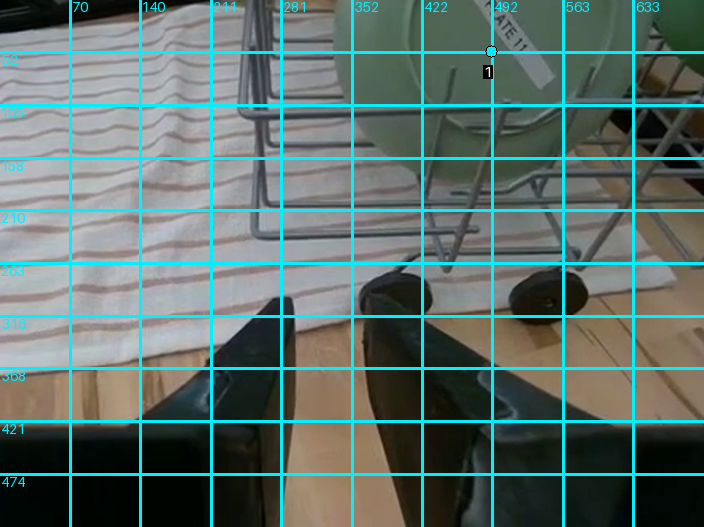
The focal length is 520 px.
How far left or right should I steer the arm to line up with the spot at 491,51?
Around 11.3 centimetres right.
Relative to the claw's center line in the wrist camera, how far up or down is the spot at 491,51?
Offset is 5.6 centimetres up.
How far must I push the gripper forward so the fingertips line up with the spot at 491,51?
Approximately 23.4 centimetres.
